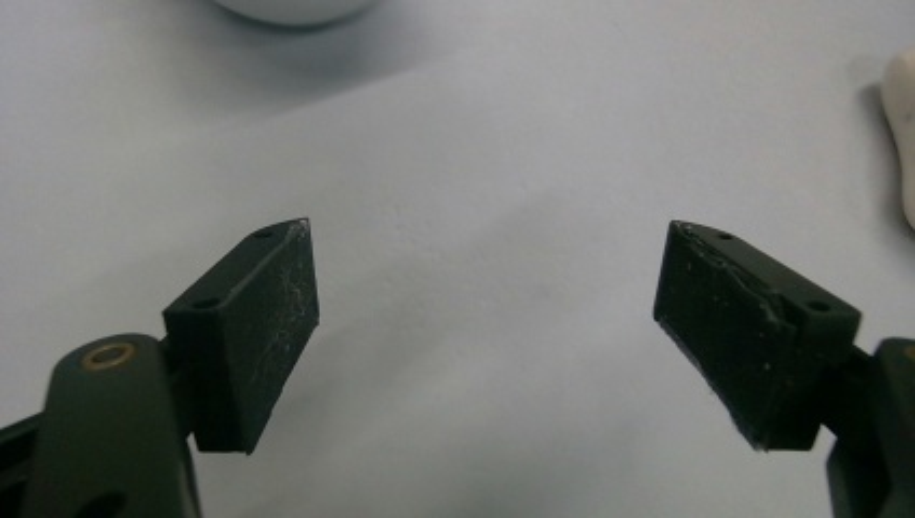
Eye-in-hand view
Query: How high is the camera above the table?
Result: 0.138 metres
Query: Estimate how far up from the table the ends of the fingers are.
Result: 0.041 metres
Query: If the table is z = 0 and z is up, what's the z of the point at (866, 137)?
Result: 0.000 metres
